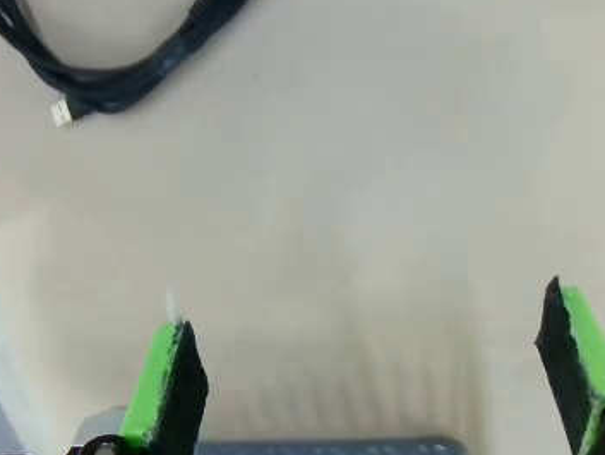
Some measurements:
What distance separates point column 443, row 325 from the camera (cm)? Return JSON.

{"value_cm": 32.9}

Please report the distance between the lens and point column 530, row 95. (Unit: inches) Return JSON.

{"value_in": 10.7}

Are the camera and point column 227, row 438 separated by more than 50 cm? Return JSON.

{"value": false}

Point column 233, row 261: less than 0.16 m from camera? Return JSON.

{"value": false}

